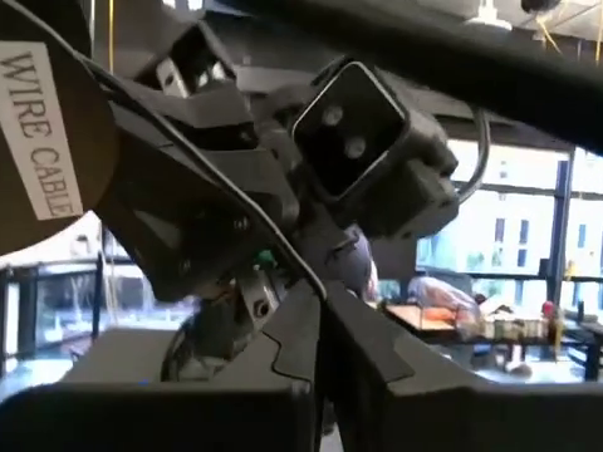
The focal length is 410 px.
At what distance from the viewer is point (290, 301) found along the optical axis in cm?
8.9

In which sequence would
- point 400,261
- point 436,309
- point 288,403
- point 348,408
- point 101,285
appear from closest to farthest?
1. point 288,403
2. point 348,408
3. point 436,309
4. point 101,285
5. point 400,261

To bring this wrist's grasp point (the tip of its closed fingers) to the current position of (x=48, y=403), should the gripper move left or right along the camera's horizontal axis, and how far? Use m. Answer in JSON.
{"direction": "left", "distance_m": 0.026}

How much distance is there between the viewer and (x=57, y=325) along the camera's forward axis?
2.903 meters

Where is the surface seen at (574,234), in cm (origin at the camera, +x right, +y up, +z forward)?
(258.8, -7.9, 396.0)

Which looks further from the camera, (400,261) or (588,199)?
(588,199)

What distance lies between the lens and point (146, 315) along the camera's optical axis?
3.117 metres

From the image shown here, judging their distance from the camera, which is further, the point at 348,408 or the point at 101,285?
the point at 101,285

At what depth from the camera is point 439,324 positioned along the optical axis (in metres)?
2.155

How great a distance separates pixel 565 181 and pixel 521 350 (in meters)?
1.649

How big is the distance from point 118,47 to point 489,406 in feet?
10.686

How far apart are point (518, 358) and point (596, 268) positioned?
49.81 inches

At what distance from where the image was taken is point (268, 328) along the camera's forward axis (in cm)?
7.5

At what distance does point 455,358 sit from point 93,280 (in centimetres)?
279.4

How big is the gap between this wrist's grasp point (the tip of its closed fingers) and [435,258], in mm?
3735

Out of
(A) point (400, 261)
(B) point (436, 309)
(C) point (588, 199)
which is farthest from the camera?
(C) point (588, 199)

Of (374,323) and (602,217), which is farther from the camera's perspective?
(602,217)

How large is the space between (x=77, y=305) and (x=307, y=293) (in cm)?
336.5

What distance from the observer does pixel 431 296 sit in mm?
2420

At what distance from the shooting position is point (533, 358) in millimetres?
3622

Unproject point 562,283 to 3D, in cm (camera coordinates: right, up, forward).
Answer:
(237.4, -52.4, 380.1)

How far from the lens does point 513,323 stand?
2.197m

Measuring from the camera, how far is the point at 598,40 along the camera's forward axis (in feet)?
11.443

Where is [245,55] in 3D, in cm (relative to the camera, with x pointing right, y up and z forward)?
(-42.0, 126.7, 300.2)

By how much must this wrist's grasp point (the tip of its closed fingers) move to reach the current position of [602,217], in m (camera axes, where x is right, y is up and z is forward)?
(2.891, 0.096, 3.924)

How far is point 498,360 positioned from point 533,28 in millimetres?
2744

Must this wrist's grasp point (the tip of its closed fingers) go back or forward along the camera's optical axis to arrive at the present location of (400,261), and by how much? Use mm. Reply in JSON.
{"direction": "forward", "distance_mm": 3398}
